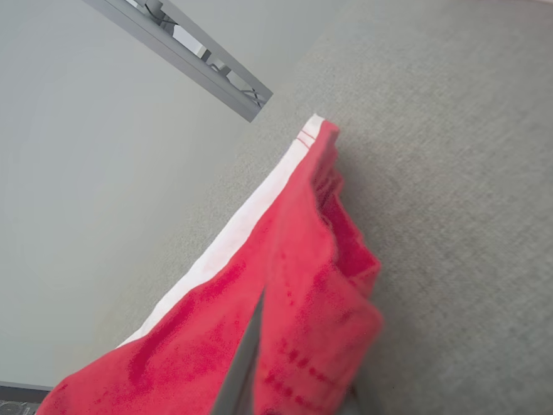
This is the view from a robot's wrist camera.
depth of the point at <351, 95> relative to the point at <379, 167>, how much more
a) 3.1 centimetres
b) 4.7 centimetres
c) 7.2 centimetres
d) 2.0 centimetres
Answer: b)
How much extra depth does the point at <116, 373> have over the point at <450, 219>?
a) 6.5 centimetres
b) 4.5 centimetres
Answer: a)
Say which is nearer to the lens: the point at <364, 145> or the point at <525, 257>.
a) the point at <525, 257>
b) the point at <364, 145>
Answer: a)
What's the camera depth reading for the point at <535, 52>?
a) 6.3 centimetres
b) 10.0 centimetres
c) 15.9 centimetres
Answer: b)
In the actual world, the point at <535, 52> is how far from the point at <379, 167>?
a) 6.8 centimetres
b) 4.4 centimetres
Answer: a)
